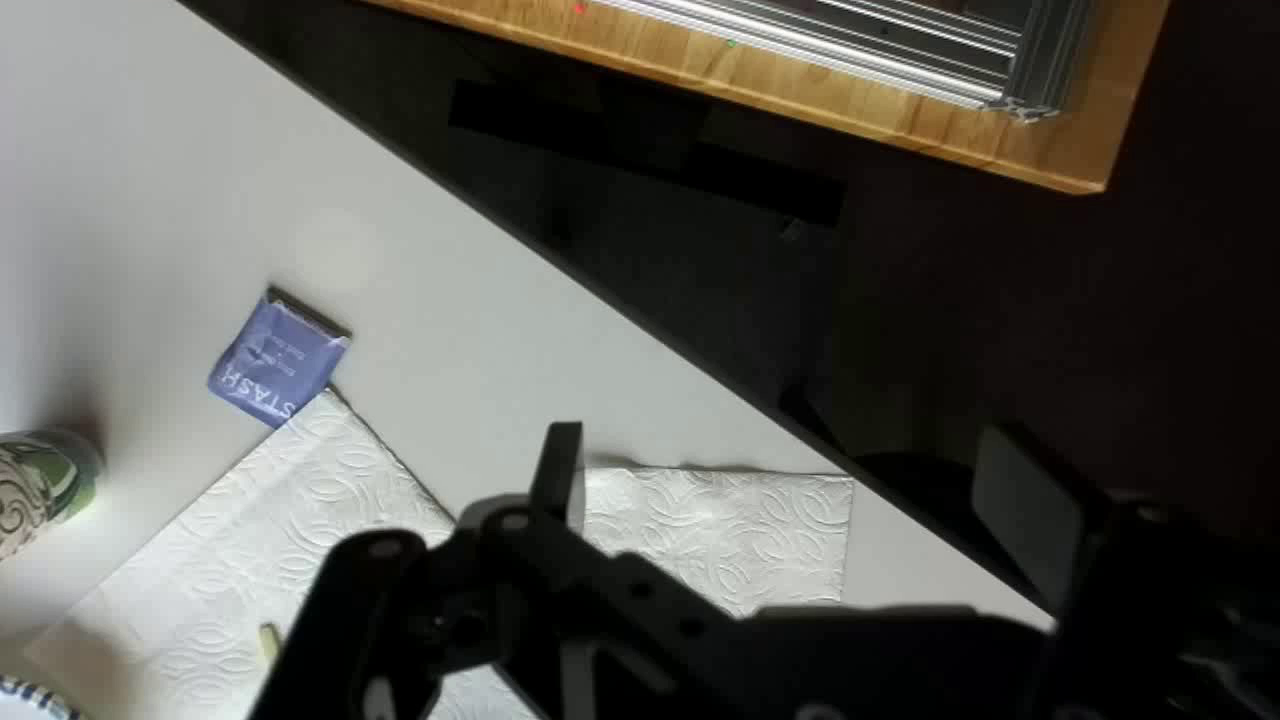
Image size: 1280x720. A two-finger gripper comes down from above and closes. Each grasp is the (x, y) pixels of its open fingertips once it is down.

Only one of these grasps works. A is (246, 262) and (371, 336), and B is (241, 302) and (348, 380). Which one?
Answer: B

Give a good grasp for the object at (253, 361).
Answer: [[225, 321], [334, 402]]

